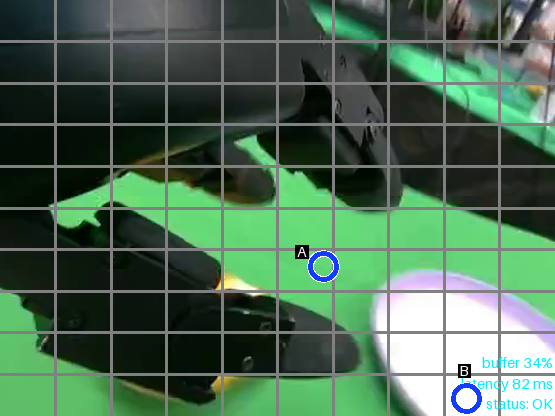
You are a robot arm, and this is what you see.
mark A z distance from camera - 39.3cm.
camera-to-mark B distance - 30.0cm.
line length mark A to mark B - 15.5cm.
